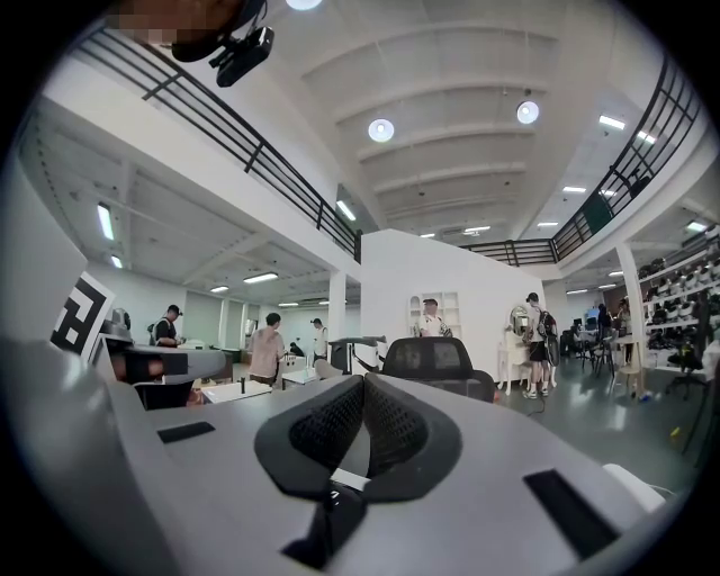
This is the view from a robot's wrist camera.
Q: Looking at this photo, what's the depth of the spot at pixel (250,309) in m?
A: Around 5.96 metres
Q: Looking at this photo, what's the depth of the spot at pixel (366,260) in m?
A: Around 4.16 metres
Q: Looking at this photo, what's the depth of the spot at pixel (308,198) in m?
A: Around 2.80 metres
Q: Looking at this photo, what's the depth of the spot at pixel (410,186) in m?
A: Around 5.36 metres
